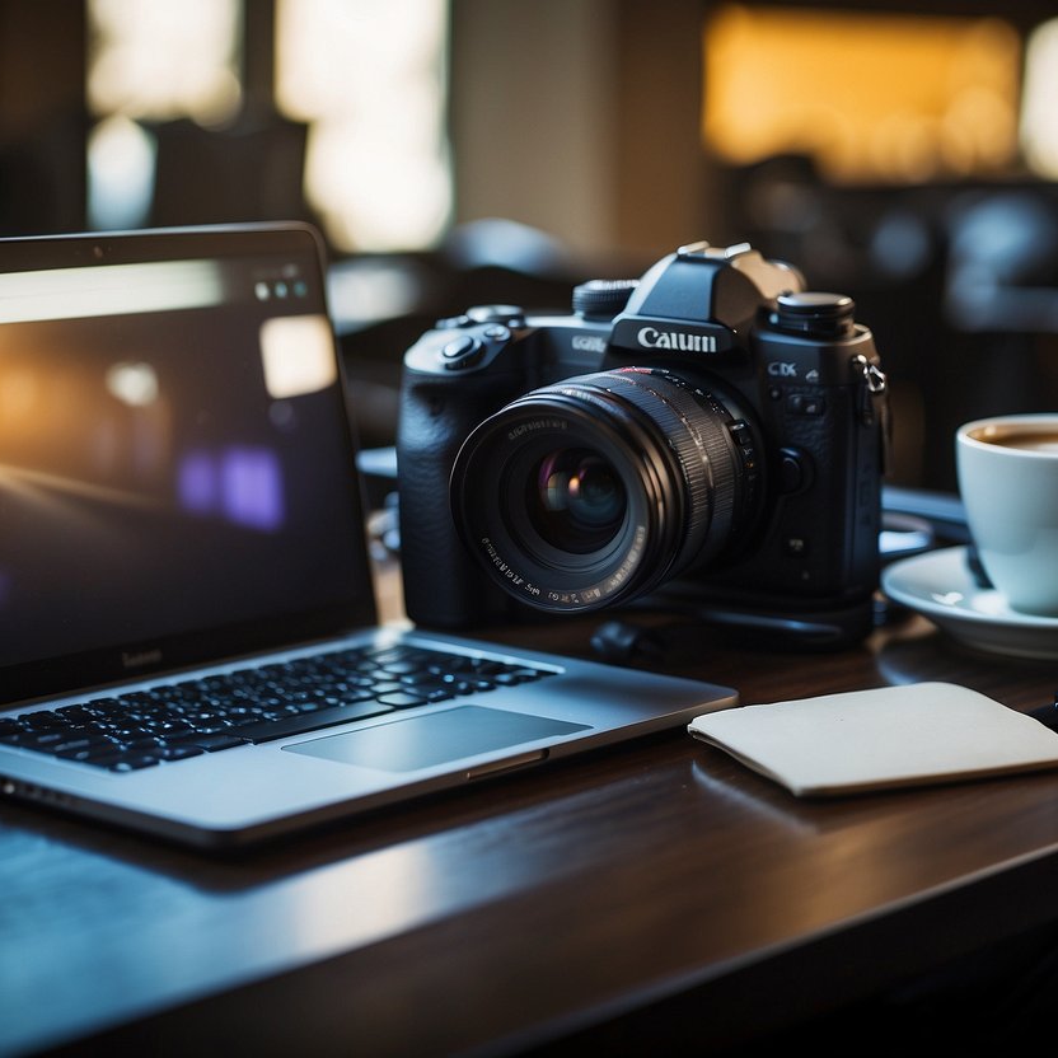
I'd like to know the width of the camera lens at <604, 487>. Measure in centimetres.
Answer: Looks like 7.6 cm.
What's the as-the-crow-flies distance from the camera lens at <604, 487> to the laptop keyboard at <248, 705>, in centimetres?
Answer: Approximately 14.7 cm.
